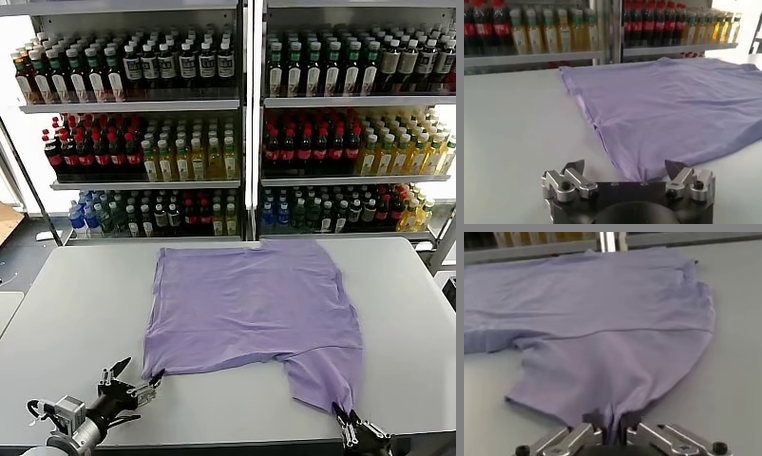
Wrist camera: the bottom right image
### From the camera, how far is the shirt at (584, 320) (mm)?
The shirt at (584, 320) sits about 402 mm away.

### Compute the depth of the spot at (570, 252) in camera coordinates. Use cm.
It's about 124.4 cm away.

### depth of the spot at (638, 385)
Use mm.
The spot at (638, 385) sits about 265 mm away.

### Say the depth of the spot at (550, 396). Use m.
Somewhere near 0.270 m.

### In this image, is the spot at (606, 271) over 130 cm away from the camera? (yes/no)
no

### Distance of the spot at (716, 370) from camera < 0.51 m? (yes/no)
yes

